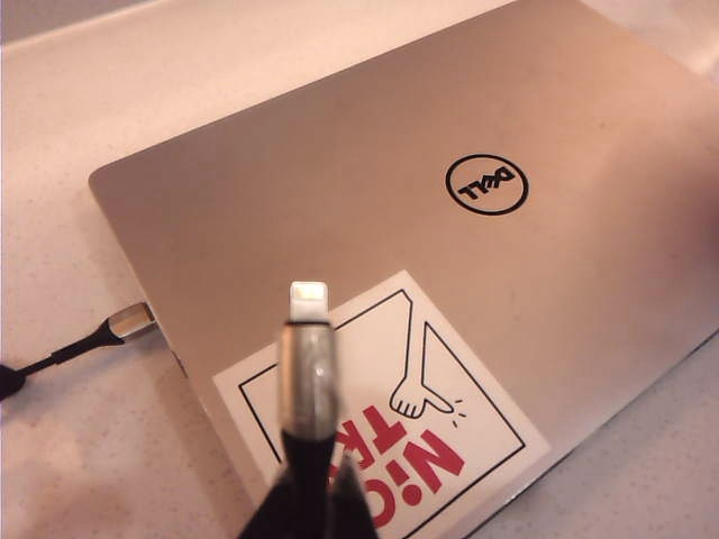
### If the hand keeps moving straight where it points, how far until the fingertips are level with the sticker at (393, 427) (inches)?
2.8 in

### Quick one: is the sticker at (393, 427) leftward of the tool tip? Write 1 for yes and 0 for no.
0

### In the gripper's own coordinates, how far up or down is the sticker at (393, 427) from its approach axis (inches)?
down by 2.4 in

